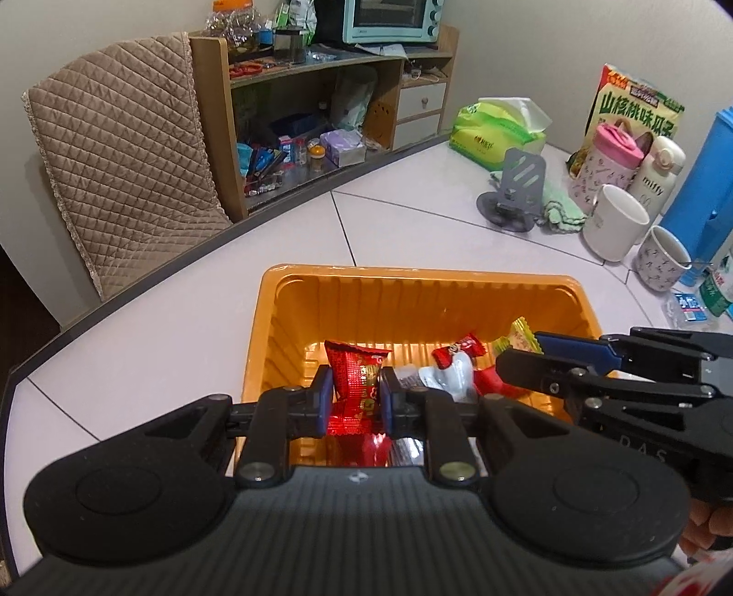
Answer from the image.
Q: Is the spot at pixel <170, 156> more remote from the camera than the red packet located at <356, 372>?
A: yes
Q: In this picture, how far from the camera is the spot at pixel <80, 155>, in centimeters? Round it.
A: 55 cm
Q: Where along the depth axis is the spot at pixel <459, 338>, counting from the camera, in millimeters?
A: 294 mm
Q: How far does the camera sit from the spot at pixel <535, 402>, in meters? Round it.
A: 0.26 m
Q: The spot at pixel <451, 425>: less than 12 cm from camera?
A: yes
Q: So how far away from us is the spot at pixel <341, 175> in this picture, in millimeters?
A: 460 mm
